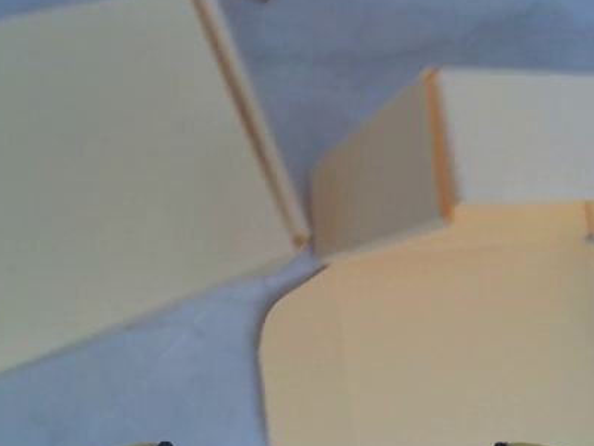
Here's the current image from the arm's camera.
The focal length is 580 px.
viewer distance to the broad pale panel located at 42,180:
183 millimeters
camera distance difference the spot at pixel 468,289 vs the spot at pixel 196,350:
39 millimeters
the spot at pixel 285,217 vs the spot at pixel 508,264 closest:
the spot at pixel 285,217
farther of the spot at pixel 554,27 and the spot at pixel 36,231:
the spot at pixel 554,27
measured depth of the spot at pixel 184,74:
203 millimeters
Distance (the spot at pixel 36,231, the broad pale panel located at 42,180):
16 millimeters
